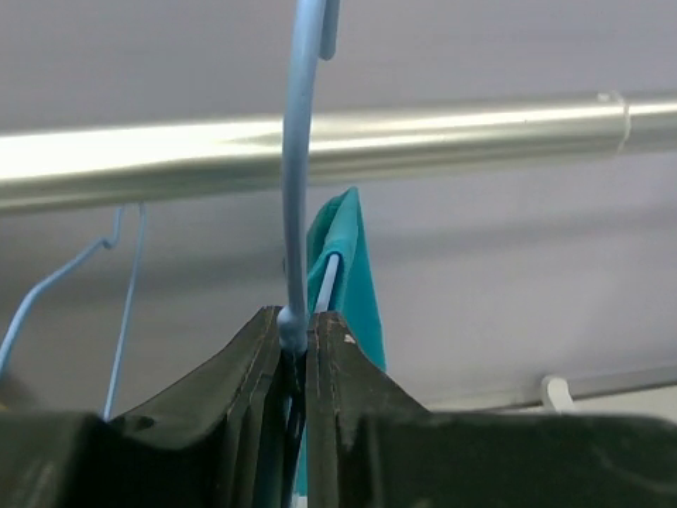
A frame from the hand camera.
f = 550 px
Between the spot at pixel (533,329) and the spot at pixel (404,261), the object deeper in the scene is the spot at pixel (533,329).
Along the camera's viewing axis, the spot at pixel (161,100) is 35.4 cm out.
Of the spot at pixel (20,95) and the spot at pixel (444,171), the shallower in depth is the spot at pixel (444,171).
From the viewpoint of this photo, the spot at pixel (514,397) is 72.2 cm away.
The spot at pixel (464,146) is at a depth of 14.8 cm.
